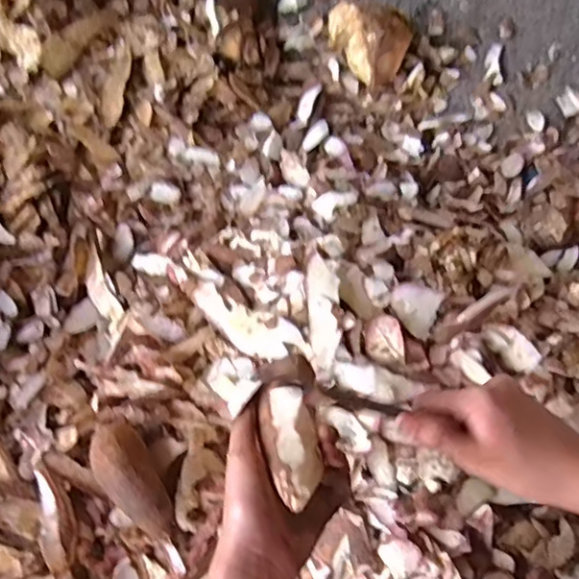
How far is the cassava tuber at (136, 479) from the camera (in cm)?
54.6
